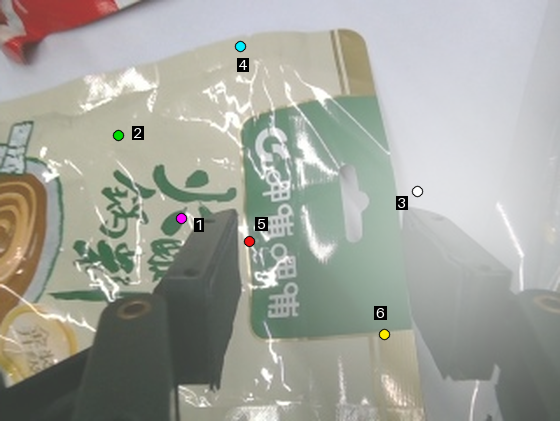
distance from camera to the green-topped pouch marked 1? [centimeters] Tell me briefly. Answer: The depth is 12.9 cm.
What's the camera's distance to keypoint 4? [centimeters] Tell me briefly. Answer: It's about 14.1 cm away.
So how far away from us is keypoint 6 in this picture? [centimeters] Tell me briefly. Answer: Maybe 10.1 cm.
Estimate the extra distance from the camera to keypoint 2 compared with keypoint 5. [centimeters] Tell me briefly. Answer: 2.2 cm more distance.
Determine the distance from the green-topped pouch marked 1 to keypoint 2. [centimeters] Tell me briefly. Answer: It comes to 4.5 cm.
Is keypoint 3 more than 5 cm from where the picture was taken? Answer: Yes.
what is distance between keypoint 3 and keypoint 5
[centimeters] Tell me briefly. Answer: Just about 5.5 cm.
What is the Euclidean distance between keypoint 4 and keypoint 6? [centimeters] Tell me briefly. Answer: Best guess: 11.0 cm.
